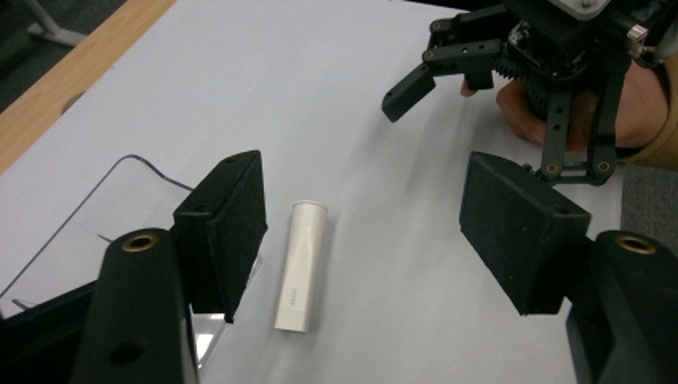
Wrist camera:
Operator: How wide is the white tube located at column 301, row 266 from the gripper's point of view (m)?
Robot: 0.018 meters
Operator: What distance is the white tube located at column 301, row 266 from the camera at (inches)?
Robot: Its depth is about 9.2 inches.
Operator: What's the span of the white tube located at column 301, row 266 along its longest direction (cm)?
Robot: Best guess, 8.7 centimeters.
